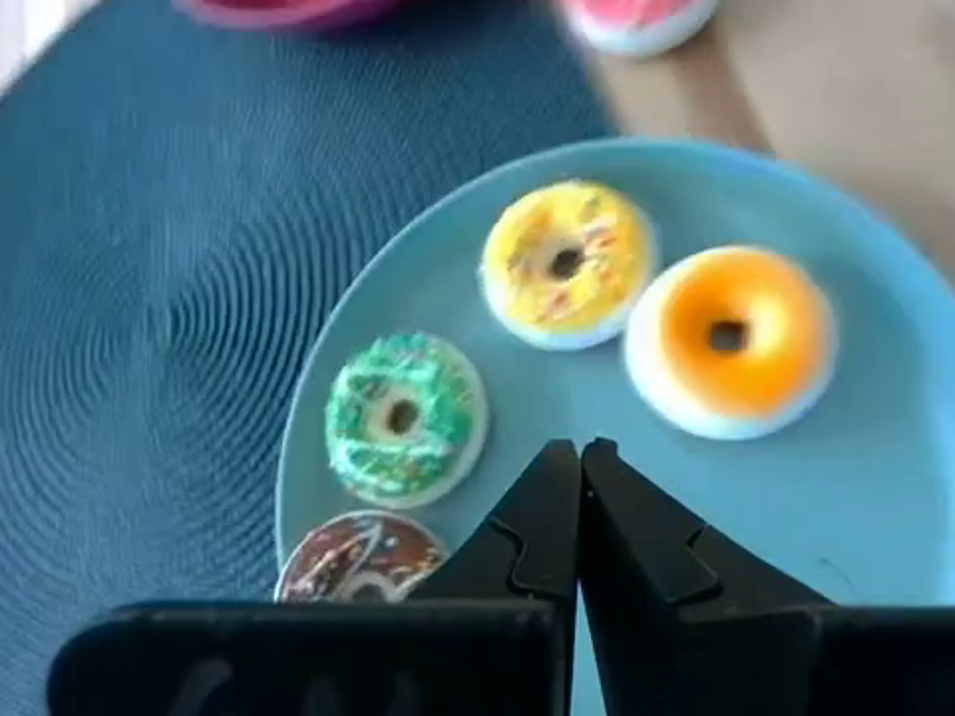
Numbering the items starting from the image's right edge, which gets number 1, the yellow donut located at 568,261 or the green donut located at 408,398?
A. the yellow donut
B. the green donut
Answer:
A.
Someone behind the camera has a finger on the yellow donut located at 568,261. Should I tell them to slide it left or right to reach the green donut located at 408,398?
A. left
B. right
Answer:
A.
